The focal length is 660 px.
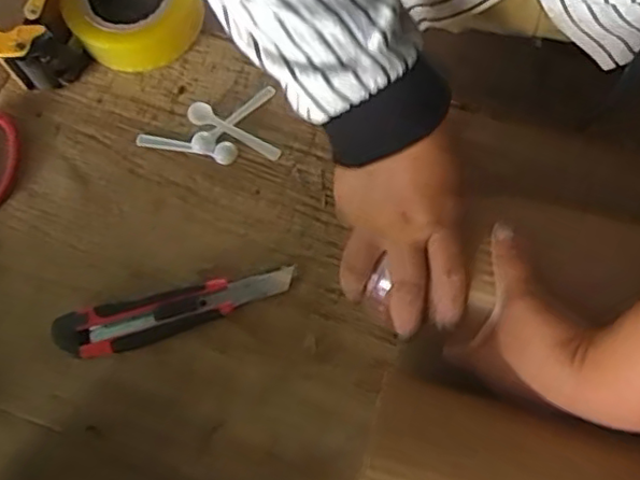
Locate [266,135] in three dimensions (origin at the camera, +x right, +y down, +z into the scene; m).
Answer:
(-0.049, -0.097, 0.602)

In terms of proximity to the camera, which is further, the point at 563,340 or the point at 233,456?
the point at 233,456

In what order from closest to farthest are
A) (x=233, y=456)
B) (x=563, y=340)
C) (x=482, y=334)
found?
(x=563, y=340), (x=482, y=334), (x=233, y=456)

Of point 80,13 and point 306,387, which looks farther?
point 80,13

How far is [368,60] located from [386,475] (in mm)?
230

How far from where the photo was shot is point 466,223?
0.435m

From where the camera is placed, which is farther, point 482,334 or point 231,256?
point 231,256

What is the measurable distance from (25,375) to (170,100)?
10.25 inches

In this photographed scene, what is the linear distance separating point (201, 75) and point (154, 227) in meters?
0.156

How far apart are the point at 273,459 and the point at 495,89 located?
375 mm

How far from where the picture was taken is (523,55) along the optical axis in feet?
1.981

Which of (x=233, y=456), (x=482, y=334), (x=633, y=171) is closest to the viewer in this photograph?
(x=482, y=334)

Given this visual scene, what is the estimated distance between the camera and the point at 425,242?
16.58 inches

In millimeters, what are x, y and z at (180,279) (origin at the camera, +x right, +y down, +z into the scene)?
(-113, 31, 554)

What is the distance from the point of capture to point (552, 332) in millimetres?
386

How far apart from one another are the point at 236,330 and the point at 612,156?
36.8 centimetres

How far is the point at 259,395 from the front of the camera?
52.8cm

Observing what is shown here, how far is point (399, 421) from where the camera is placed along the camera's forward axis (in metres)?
0.399

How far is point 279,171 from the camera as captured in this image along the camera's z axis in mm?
588

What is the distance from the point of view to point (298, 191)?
1.906 ft

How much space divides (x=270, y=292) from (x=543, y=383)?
0.241 meters

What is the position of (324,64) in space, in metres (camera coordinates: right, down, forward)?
(0.003, -0.099, 0.362)

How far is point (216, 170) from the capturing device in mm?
593
